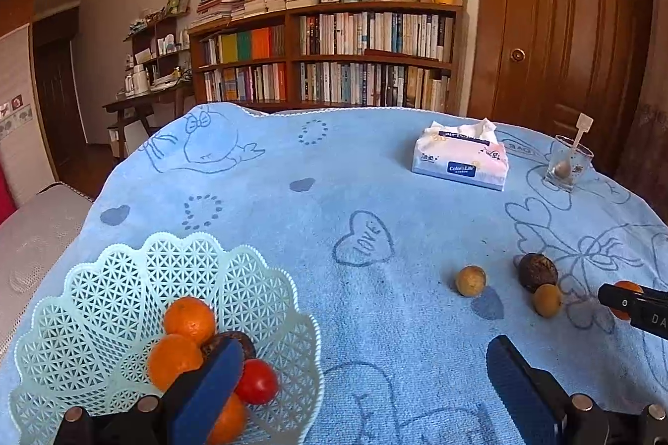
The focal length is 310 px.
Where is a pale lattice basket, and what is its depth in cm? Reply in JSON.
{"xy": [113, 313], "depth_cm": 17.8}
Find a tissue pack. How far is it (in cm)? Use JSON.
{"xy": [468, 154], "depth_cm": 36.3}
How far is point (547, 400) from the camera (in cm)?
6.5
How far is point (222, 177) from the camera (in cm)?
36.8
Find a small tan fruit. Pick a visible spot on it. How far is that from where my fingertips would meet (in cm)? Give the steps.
Where the fingertips would meet: pixel (361, 334), depth ≈ 13.1 cm
Small tan fruit: pixel (471, 279), depth ≈ 23.3 cm
Forward = object depth − fingertip depth = 23.3 − 13.1 = 10.2 cm
Right of the fingertips ≈ 8.7 cm
Down from the fingertips ≈ -1.5 cm
Distance = √(forward² + right² + down²) = √(10.2² + 8.7² + (-1.5)²) = 13.5 cm
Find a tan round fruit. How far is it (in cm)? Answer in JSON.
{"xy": [548, 295], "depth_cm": 22.0}
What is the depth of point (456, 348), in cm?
20.7
